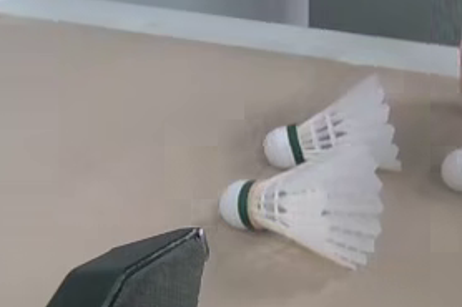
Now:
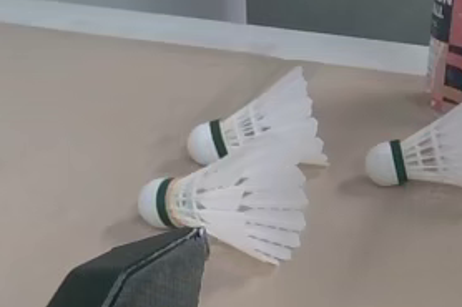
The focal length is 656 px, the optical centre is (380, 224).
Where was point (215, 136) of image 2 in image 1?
[291, 141]
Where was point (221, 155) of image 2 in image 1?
[299, 159]
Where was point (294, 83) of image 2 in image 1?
[371, 89]
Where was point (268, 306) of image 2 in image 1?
out of view
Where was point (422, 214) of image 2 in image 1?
out of view
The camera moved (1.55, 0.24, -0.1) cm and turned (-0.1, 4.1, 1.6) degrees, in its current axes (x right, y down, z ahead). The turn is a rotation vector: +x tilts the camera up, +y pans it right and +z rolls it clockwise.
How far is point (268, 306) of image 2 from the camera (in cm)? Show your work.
Match in image 1: out of view, so can't triangulate
Depth: about 29.5 cm
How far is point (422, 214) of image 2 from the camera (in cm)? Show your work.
Match in image 1: out of view, so can't triangulate
Depth: about 37.3 cm
